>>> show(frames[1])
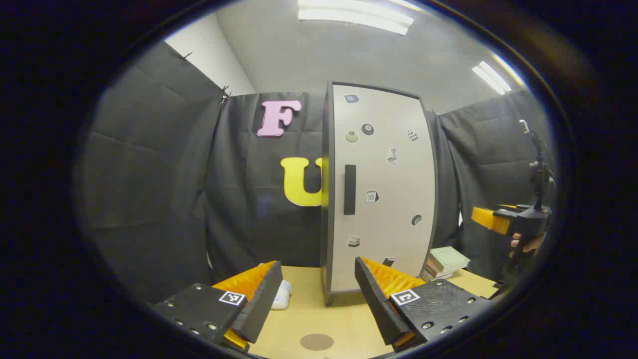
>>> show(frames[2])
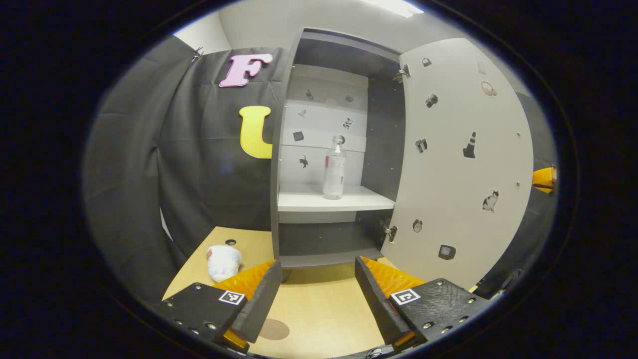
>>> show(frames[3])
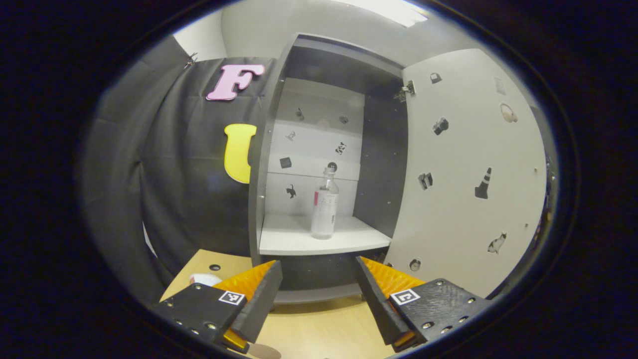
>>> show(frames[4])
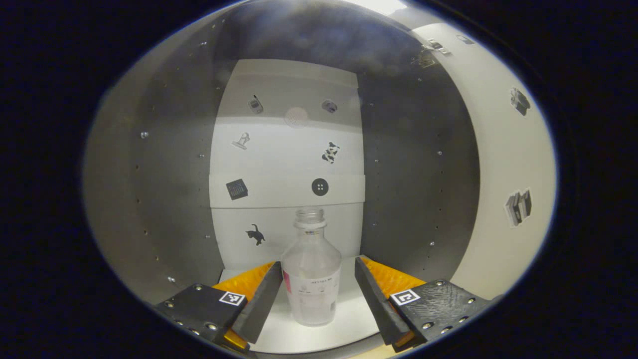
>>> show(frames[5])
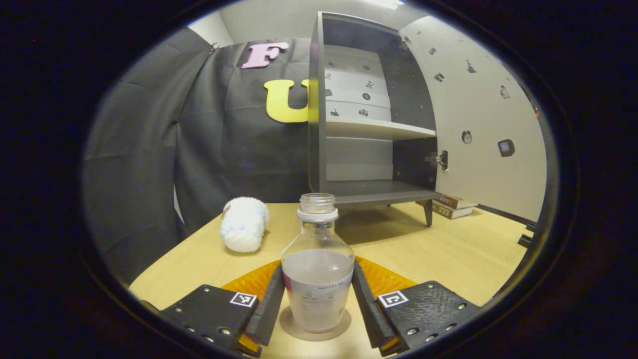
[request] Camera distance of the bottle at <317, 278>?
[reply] Estimated at 93 millimeters.
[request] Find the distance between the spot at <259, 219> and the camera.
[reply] 404 millimeters, roughly.
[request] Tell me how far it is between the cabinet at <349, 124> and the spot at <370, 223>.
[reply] approx 392 millimeters
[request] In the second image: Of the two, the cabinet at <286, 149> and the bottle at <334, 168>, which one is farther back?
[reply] The farther one is the cabinet.
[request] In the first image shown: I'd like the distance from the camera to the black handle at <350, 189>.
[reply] 455 millimeters.
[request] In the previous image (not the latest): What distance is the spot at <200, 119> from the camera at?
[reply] Around 206 millimeters.
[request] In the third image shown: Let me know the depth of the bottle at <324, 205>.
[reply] Somewhere near 415 millimeters.
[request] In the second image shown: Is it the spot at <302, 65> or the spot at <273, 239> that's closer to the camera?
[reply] The spot at <273, 239>, it seems.
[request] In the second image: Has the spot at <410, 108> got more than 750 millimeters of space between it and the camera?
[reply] No.
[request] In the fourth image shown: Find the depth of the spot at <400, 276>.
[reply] I'd estimate 96 millimeters.
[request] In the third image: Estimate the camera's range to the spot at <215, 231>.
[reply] Maybe 688 millimeters.
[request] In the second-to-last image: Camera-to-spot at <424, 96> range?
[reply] About 205 millimeters from the camera.
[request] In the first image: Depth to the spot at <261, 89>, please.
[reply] Depth: 2245 millimeters.
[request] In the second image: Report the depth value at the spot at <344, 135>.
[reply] Somewhere near 693 millimeters.
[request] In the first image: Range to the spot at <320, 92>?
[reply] Somewhere near 1123 millimeters.
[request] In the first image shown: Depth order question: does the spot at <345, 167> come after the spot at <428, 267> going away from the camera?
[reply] No.
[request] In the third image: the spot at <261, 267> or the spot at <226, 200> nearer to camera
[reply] Closer: the spot at <261, 267>
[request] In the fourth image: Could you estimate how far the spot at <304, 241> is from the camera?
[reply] Approximately 144 millimeters.
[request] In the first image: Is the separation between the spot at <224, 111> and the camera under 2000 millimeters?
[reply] Yes.
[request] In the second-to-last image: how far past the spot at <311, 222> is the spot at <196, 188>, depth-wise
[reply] Around 80 millimeters, I think.
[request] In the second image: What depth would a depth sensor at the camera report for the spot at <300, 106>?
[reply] Its depth is about 633 millimeters.
